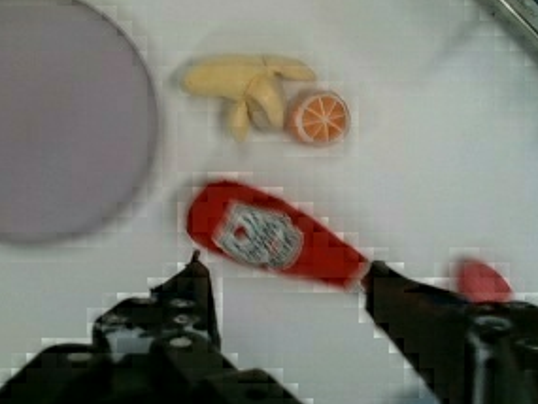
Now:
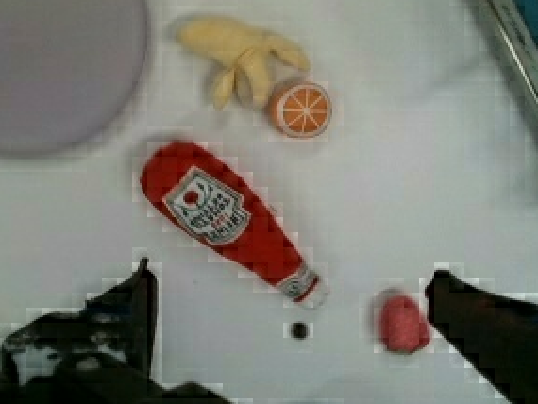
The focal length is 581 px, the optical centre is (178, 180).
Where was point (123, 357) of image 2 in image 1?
on the gripper
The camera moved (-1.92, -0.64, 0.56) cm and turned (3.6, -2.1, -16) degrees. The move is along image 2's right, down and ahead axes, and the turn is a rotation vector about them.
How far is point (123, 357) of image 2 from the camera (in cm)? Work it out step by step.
Same point in image 1: it moves with the camera, so can't triangulate
Estimated depth ≈ 11.0 cm
